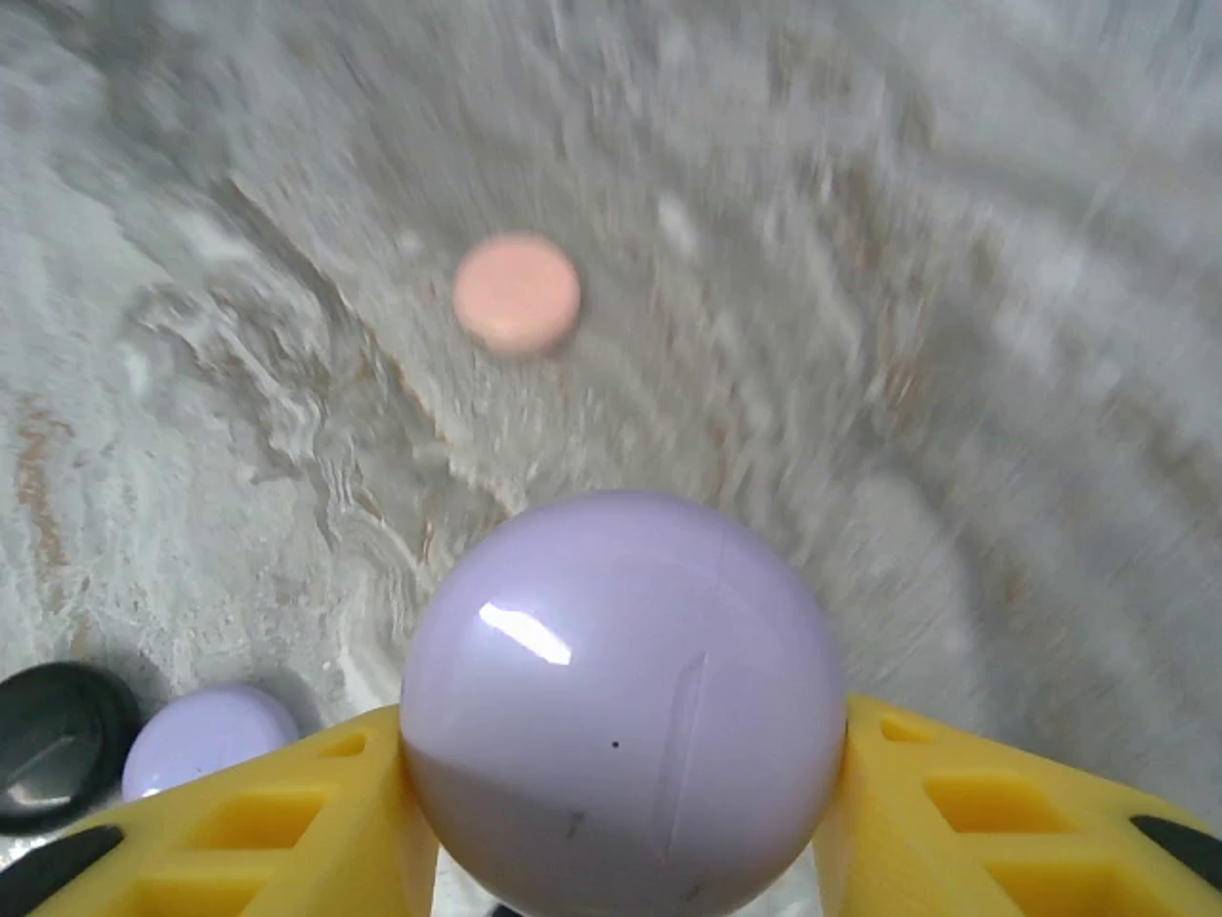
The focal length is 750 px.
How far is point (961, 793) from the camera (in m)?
0.071
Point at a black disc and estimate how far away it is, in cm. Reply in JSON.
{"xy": [56, 736], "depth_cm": 21.7}
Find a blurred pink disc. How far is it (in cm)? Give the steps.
Position in the image: (518, 293)
Opposite edges: (453, 294), (581, 294)
Apparent span = 581 - 453 = 128 px
Real span ≈ 4.9 cm
Depth = focal length · real span / apparent span = 750 · 4.9 / 128 = 28.7 cm
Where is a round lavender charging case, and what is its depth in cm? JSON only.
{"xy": [621, 698], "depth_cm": 7.3}
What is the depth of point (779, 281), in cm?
31.7
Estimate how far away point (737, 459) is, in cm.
28.5
